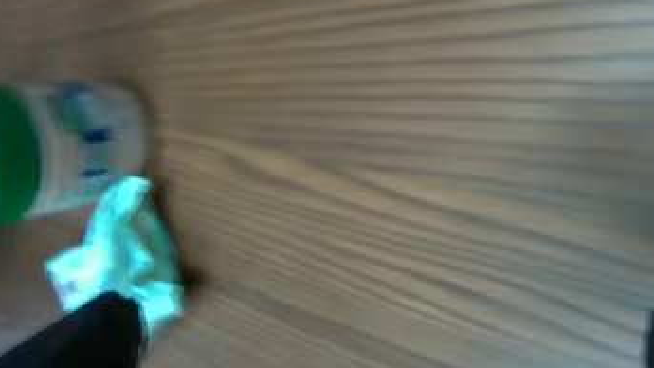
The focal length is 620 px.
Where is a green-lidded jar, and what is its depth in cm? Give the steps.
Pixel: (29, 145)
Opposite edges: (32, 85), (37, 214)
Size in the image = sqrt((37 - 32)**2 + (214 - 85)**2) = 129 px
Actual size ~ 6.1 cm
Distance = focal length * actual size / size in the image = 620 * 6.1 / 129 = 29.3 cm
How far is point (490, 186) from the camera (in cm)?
23.3
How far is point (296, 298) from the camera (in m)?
0.289
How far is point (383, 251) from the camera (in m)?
0.261
